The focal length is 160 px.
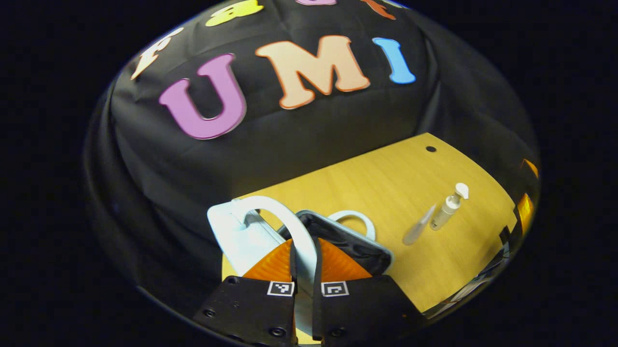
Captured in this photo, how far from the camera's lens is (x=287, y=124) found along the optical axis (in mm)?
639

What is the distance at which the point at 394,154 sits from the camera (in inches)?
27.10

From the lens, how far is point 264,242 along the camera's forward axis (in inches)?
6.25

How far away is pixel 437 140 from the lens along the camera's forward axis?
25.79 inches

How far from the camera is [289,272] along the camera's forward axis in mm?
84

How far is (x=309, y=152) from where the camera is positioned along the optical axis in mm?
744

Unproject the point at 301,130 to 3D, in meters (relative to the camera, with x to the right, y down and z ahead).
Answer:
(-0.033, -0.231, 0.667)

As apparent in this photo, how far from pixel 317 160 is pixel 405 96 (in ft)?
2.065

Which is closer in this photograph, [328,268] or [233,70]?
[328,268]

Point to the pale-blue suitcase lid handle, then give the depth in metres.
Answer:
(289, 222), 0.142 metres

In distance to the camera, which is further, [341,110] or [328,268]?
[341,110]

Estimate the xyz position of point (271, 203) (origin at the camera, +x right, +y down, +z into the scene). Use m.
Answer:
(-0.040, 0.033, 0.162)

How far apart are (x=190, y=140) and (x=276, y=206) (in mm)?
723

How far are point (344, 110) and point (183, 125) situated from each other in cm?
76.5

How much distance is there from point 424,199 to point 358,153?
435 mm

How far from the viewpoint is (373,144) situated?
753mm

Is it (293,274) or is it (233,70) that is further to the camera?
(233,70)

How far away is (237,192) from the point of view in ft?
2.702
